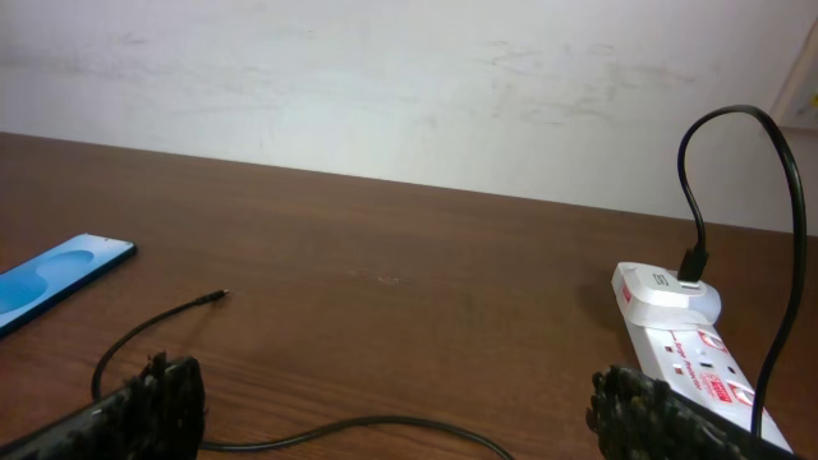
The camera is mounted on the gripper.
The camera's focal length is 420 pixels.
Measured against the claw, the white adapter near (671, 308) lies right.
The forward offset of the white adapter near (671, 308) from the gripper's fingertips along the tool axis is 8 inches.
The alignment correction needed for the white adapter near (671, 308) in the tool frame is 8 inches to the right and 5 inches down.
